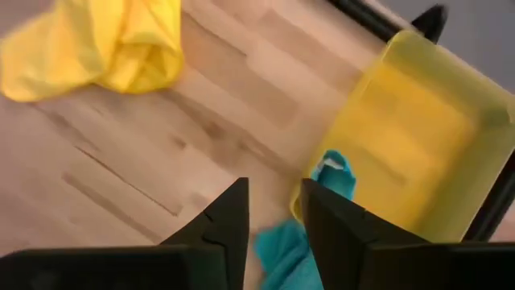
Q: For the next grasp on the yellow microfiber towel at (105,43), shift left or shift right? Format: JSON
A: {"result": "left"}
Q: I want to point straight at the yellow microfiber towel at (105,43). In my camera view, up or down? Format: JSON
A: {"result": "up"}
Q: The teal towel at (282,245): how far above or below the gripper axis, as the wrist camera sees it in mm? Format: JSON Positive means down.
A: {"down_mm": 190}
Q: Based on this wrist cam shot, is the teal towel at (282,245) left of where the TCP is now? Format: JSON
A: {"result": false}
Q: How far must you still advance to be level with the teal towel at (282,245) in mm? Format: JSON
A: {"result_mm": 183}
